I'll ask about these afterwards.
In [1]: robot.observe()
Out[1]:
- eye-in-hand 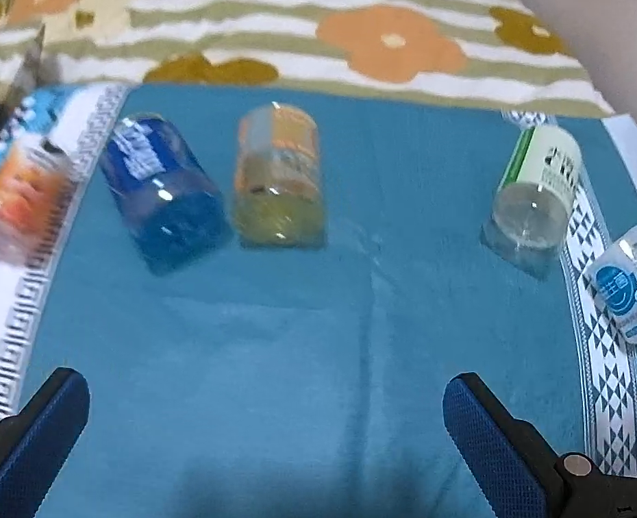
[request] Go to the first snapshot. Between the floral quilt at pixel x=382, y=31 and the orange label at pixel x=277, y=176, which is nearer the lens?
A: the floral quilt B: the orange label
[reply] B: the orange label
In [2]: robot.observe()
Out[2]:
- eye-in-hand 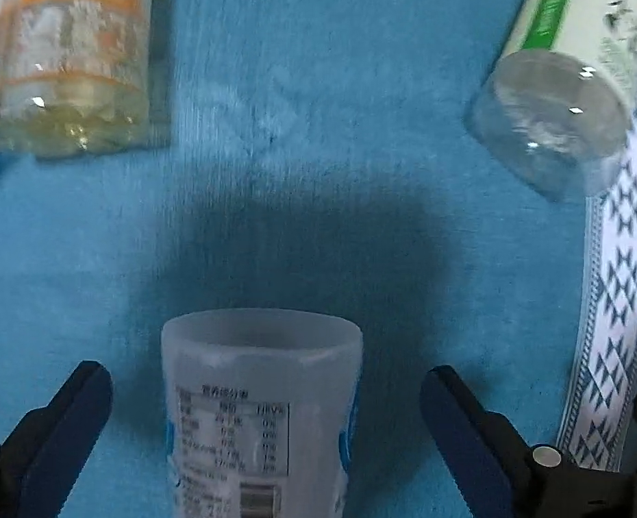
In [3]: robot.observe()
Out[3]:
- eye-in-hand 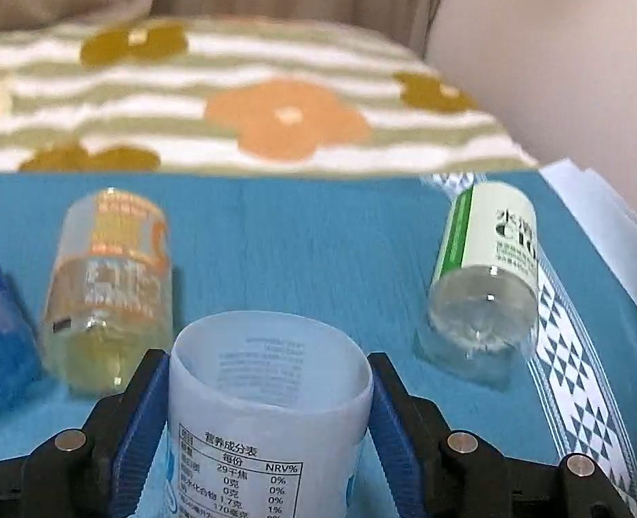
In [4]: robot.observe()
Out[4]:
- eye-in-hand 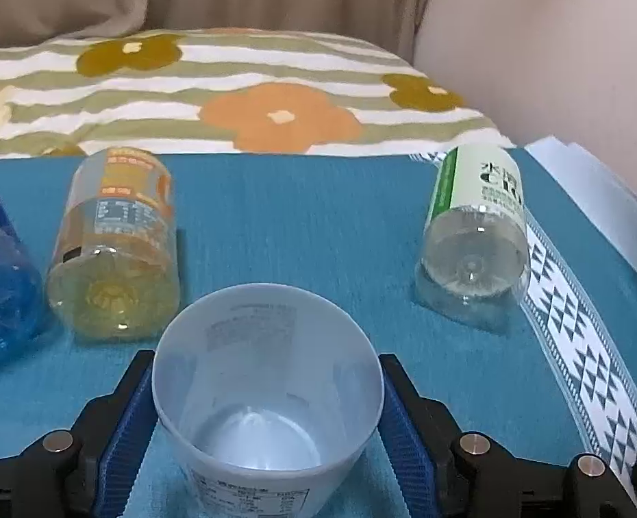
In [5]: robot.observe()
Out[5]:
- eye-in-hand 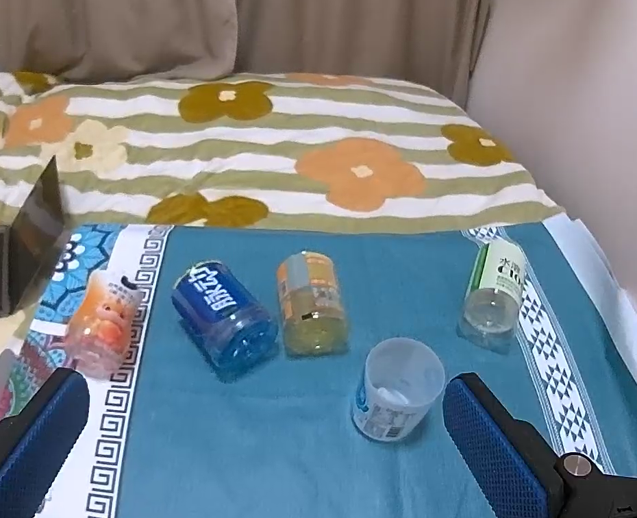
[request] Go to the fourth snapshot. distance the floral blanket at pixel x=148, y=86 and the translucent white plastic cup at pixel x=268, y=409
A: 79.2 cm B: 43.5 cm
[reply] A: 79.2 cm
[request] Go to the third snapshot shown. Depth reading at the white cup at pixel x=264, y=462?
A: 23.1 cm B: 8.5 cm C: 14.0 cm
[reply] B: 8.5 cm
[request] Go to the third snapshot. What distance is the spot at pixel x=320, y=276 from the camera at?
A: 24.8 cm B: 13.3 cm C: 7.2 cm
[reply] A: 24.8 cm
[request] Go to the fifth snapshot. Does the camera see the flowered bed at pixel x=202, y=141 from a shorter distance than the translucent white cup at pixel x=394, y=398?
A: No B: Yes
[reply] A: No
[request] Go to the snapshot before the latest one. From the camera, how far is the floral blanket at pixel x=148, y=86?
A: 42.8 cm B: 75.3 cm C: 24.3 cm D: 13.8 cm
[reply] B: 75.3 cm
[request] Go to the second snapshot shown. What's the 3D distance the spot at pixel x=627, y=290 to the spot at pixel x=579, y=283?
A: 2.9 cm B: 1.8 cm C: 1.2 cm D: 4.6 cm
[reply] D: 4.6 cm
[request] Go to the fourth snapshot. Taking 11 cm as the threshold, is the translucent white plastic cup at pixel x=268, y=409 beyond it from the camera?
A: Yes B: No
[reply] A: Yes
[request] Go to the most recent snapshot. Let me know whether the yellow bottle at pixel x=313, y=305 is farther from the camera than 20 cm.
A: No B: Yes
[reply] B: Yes
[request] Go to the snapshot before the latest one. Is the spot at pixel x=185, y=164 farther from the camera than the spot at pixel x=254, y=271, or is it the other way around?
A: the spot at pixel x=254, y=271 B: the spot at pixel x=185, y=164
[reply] B: the spot at pixel x=185, y=164
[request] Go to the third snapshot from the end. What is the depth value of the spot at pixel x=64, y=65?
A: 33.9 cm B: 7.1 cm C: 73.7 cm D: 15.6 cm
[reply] C: 73.7 cm
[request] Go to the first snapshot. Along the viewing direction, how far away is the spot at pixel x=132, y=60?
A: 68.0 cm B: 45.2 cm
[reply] A: 68.0 cm
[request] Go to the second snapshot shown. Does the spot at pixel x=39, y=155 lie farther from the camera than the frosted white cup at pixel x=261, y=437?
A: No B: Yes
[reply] B: Yes
